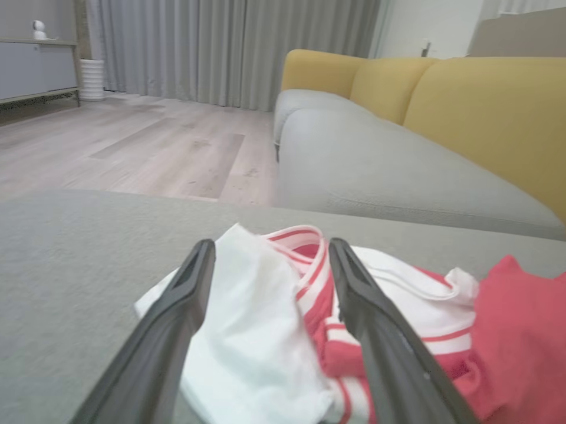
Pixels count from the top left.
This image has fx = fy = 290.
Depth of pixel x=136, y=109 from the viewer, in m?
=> Pixel x=136, y=109 sits about 2.578 m away.
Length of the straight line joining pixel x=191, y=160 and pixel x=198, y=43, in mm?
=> ~2238 mm
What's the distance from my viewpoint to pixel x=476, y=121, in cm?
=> It's 100.0 cm away.
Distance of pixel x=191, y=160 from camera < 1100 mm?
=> No.
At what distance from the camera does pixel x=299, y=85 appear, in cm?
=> About 259.4 cm from the camera.
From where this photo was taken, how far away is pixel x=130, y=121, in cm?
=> Roughly 216.0 cm.
